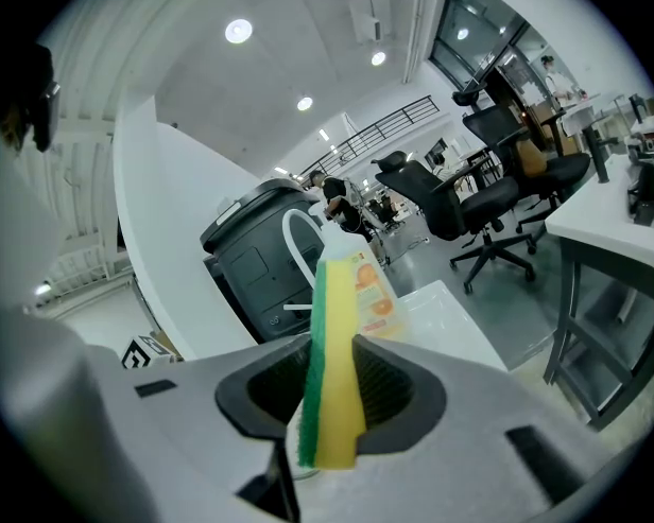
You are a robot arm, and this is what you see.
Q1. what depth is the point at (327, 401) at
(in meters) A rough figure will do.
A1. It's 0.08 m away.

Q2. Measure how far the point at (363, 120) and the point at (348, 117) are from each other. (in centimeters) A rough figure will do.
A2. 55 cm or so.

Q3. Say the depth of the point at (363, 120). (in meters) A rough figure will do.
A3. Roughly 4.42 m.

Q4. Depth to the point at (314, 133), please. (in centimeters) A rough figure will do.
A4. About 431 cm from the camera.

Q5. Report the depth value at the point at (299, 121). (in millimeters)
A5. Depth: 3929 mm.

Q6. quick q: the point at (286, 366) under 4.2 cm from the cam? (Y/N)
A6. N

